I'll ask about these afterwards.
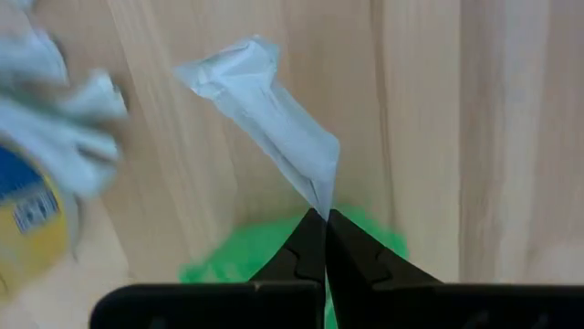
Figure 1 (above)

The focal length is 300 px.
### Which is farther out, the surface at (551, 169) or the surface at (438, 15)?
the surface at (551, 169)

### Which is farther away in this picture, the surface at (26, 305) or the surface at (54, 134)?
the surface at (26, 305)

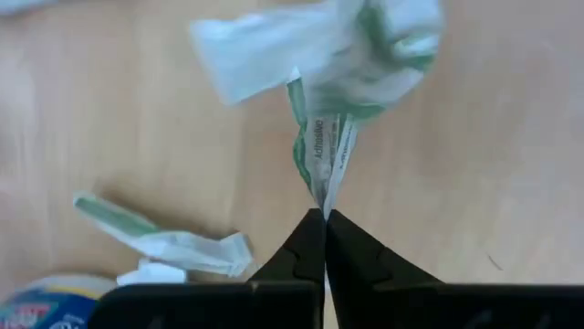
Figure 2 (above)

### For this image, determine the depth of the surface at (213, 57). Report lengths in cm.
11.4 cm

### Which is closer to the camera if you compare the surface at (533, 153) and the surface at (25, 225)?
the surface at (533, 153)

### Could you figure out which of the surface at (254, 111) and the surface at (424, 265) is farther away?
the surface at (424, 265)

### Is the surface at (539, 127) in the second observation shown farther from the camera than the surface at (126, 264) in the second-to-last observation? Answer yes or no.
no

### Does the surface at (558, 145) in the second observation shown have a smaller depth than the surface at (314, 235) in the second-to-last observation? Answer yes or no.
no

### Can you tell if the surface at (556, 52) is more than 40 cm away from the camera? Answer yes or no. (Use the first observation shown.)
no

